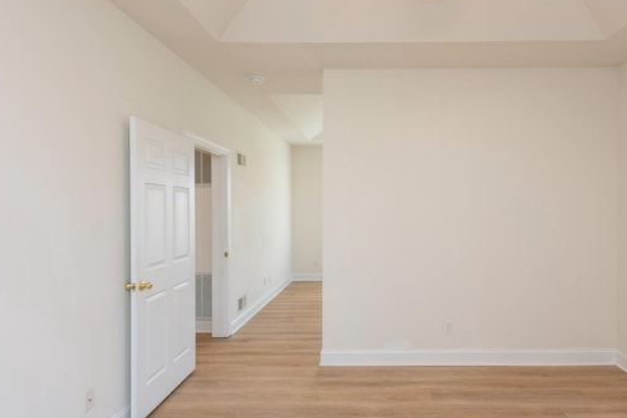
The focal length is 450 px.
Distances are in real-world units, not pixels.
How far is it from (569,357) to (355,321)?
6.22 feet

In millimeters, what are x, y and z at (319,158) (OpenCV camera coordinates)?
(108, -1016, 9125)

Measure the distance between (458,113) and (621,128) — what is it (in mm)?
1400

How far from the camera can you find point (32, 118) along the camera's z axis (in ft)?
6.81

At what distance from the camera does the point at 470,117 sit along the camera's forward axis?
4.09m

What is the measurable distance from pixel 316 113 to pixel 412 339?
363 cm

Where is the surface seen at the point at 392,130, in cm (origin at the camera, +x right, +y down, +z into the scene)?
(71, -71, 410)

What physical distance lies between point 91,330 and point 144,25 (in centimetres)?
200

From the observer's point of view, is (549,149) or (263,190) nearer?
(549,149)

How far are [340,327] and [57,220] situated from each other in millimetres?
2611

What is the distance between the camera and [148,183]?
9.88ft

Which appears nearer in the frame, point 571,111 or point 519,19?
point 519,19

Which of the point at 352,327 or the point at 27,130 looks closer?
the point at 27,130

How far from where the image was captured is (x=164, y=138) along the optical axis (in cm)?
324

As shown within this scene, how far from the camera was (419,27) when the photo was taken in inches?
131

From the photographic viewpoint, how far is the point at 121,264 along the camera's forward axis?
2.87 meters

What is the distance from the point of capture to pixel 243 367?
160 inches

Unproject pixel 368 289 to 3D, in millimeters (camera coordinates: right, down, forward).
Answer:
(495, 718, 4123)

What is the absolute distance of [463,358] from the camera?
4114 millimetres

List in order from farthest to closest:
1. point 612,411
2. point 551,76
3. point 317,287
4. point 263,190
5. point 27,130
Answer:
point 317,287, point 263,190, point 551,76, point 612,411, point 27,130

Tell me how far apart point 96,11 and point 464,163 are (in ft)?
10.2

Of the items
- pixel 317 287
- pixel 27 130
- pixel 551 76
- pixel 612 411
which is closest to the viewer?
pixel 27 130

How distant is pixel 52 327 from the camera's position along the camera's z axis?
88.0 inches
